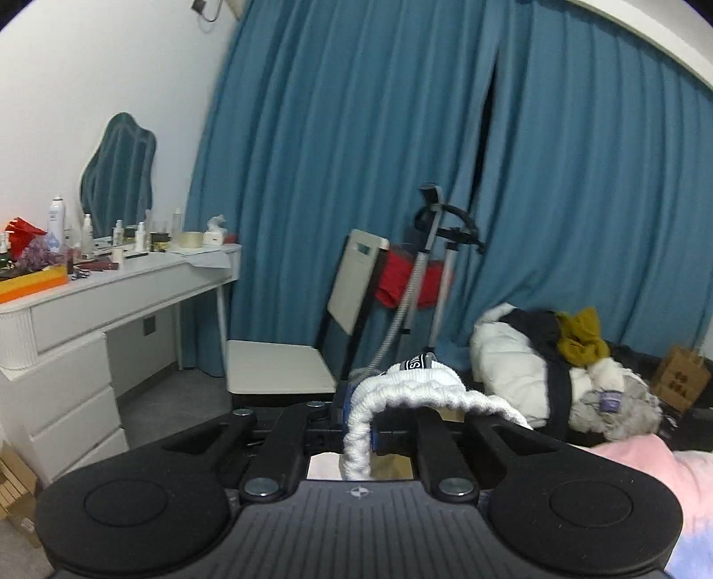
Compute the depth of point <133, 158> in camera coordinates. Measure in metres.
roughly 1.053m
I'm trying to figure out if point <508, 49> or point <272, 41> is closer to the camera. Which?
point <508, 49>
depth of point <595, 125>
Measure in metres.
roughly 1.171m
What's the distance from my viewpoint to point <582, 120>? Measure in metres.
roughly 1.194m
Where along the depth axis is point <198, 250>, counting from the camera? Measure in metres.
roughly 1.285m
the depth at point <582, 199>? Measure in metres.
roughly 1.305m
